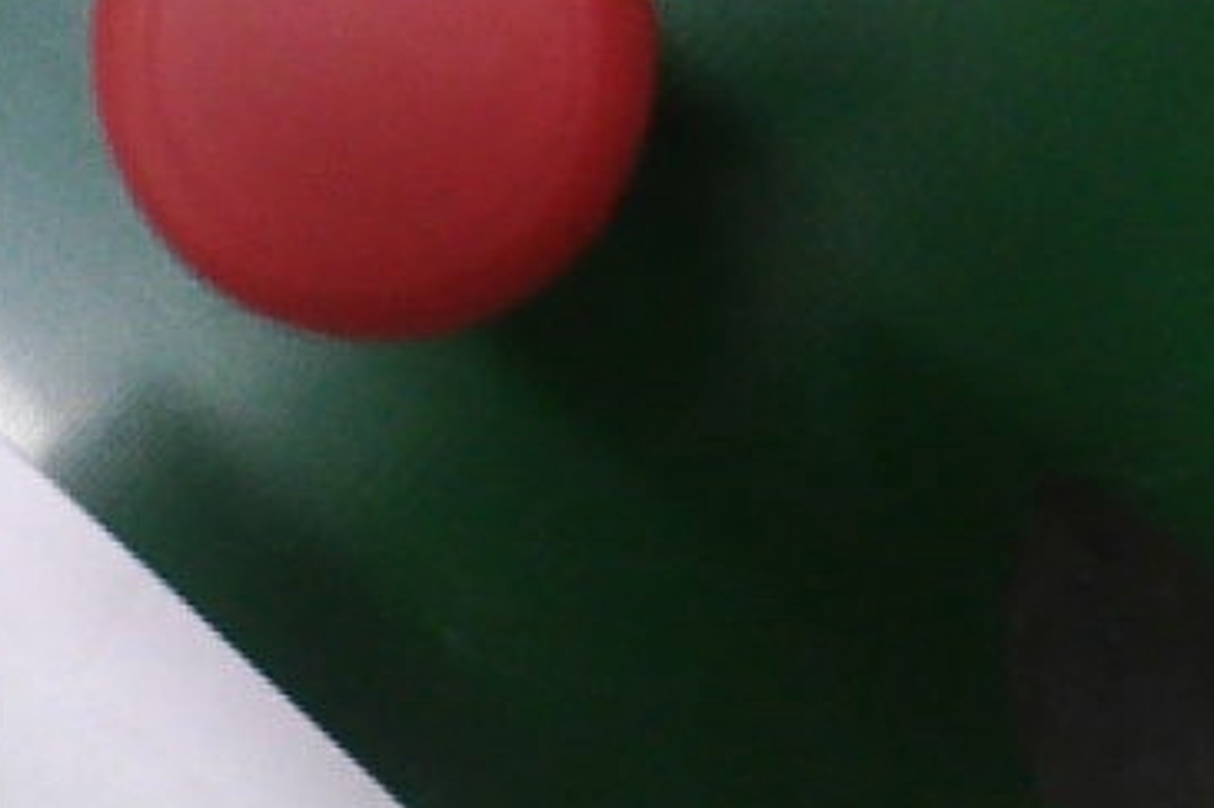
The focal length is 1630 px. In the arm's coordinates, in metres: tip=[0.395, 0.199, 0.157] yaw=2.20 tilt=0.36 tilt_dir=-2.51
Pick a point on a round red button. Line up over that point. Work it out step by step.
Round red button: at (377, 14)
Spot straight below the gripper: (514, 471)
Offset right in the image ≈ -0.007 m
Offset up in the image ≈ 0.042 m
Image right, in the arm's axes = (cos(yaw), sin(yaw)) = (cos(2.20), sin(2.20)) = (-0.589, 0.808)
Image up, in the arm's axes = (-sin(yaw), cos(yaw)) = (-0.808, -0.589)
Move = offset right × image right + offset up × image up = -0.007 × (-0.589, 0.808) + 0.042 × (-0.808, -0.589) = (-0.030, -0.030) m
Target = tip + move = (0.395, 0.199) + (-0.030, -0.030) = (0.365, 0.169) m
Length of the move = √((-0.030)² + (-0.030)²) = 0.042 m
Lined up to begin with (within 0.02 m)? 0.042 ≥ 0.02, so no
